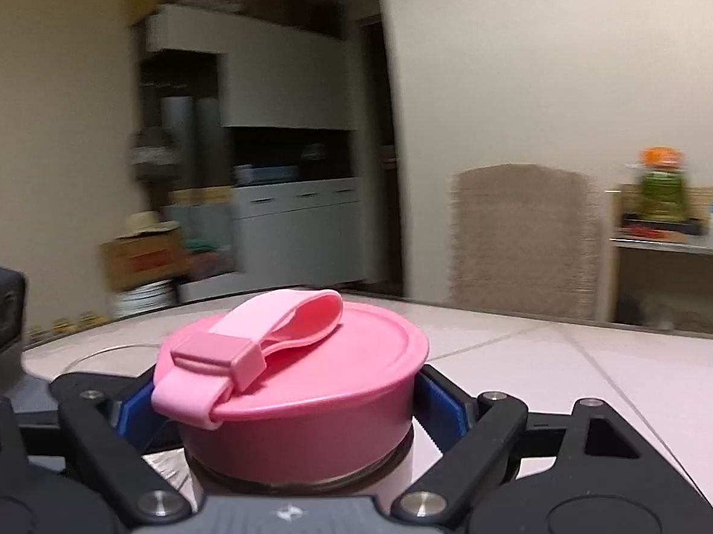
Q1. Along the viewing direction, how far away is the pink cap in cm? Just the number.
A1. 11.2

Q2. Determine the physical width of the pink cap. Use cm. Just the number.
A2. 7.5

